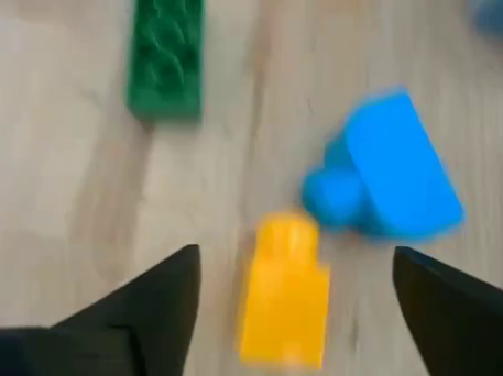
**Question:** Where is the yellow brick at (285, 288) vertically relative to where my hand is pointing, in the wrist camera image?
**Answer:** 18 millimeters down

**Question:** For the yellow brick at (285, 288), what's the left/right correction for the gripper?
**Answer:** 4 millimeters to the left

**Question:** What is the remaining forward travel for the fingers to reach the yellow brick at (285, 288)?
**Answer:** 11 millimeters

